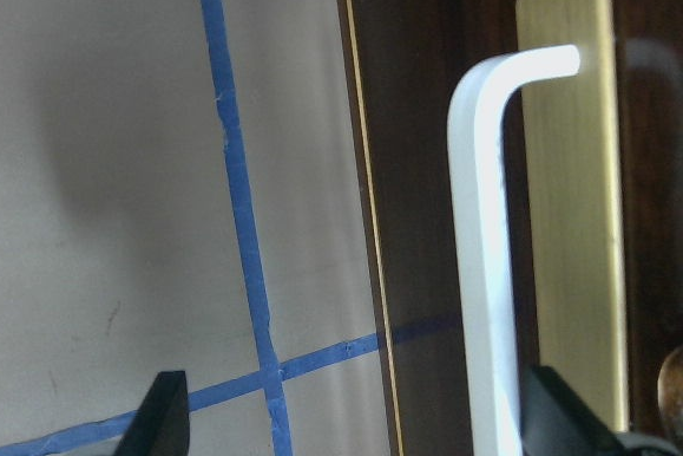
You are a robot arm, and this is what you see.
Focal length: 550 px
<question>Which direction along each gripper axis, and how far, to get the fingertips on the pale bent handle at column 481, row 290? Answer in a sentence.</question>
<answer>It needs 3.1 cm right, 3.3 cm up and 1.9 cm back.</answer>
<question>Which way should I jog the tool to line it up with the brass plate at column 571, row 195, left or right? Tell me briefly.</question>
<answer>Should be right.</answer>
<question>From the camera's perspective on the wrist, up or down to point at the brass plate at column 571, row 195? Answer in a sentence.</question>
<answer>Head up to aim at the brass plate at column 571, row 195.</answer>
